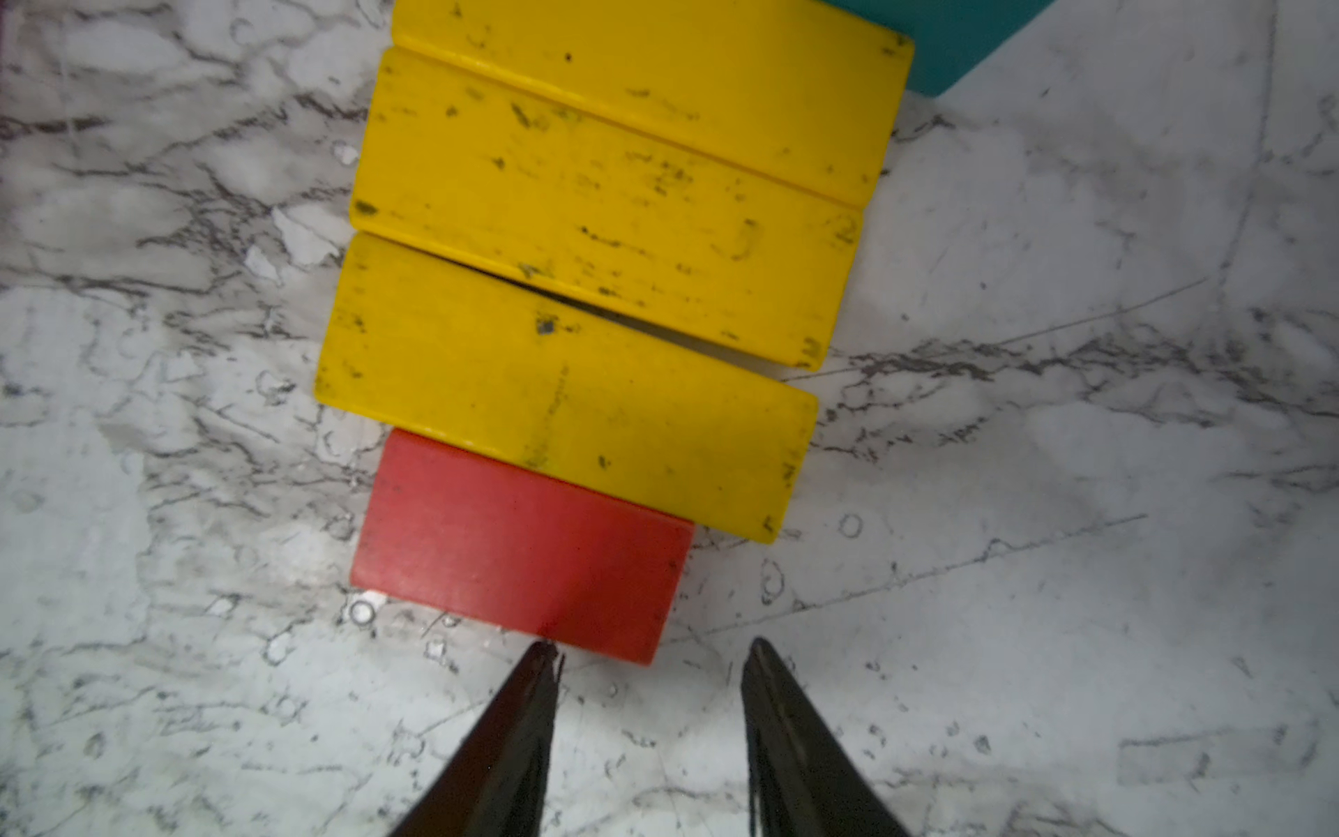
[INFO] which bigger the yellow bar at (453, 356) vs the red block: The yellow bar
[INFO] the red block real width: 28 millimeters
